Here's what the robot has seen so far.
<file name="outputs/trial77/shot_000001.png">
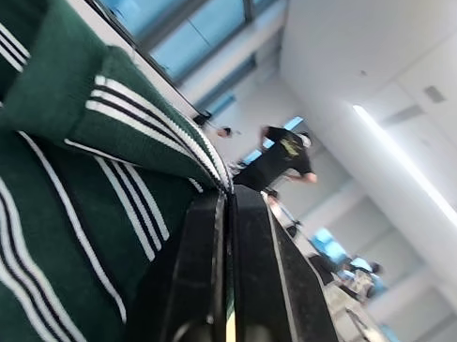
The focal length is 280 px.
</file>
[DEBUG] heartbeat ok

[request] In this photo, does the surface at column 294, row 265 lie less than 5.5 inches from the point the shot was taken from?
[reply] yes
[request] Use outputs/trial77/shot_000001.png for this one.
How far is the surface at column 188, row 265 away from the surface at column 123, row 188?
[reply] 2.1 inches
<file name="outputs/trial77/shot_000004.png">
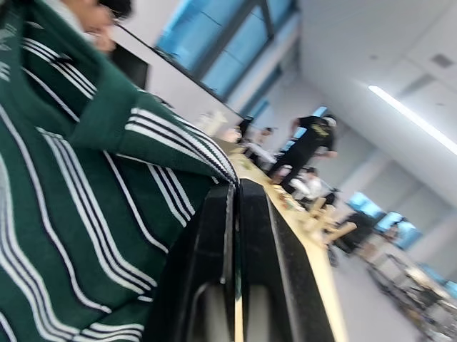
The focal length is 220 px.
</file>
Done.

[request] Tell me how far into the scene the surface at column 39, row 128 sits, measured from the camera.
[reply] 5.0 inches
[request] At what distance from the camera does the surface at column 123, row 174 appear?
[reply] 4.2 inches
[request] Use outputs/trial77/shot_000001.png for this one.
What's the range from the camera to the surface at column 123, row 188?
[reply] 4.0 inches
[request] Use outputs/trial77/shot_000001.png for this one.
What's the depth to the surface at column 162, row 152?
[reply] 3.6 inches
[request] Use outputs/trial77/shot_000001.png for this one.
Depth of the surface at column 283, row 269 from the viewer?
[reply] 2.3 inches
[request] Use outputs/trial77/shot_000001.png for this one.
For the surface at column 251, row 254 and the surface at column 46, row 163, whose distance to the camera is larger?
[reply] the surface at column 46, row 163
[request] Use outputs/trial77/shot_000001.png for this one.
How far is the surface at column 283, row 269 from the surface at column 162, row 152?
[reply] 2.1 inches
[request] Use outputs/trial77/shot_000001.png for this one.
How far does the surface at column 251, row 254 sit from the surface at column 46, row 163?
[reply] 3.3 inches
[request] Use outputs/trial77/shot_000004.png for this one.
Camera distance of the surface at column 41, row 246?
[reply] 4.9 inches
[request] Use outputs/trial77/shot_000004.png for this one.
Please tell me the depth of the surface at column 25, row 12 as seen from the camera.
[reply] 5.2 inches
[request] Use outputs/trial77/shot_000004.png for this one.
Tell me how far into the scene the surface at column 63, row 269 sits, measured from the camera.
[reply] 5.0 inches
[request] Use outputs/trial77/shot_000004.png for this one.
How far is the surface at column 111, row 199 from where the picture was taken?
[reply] 4.5 inches
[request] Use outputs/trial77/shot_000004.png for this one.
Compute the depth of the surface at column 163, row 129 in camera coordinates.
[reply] 3.5 inches
